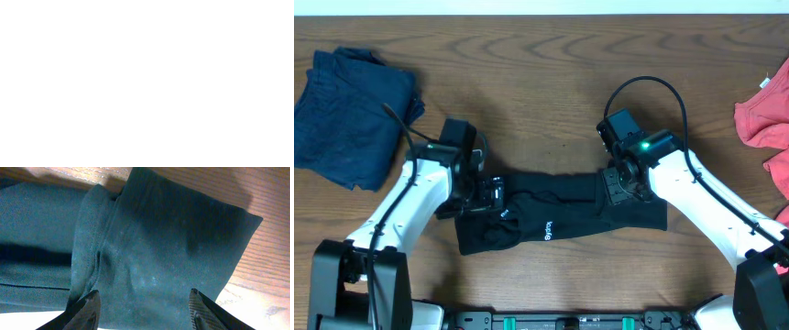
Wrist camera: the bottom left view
Of pixel (32, 230) and pixel (199, 320), the one nearer the lens is pixel (199, 320).
The distance between the camera and pixel (72, 212) comes out to 0.135 metres.
Pixel (46, 255) is at a depth of 0.145 metres.
The scene depth at pixel (268, 204) is 0.153 metres.
The estimated depth of pixel (42, 194) from the camera is 0.128 metres.
Pixel (199, 320) lies at a distance from pixel (42, 194) of about 0.155 metres.
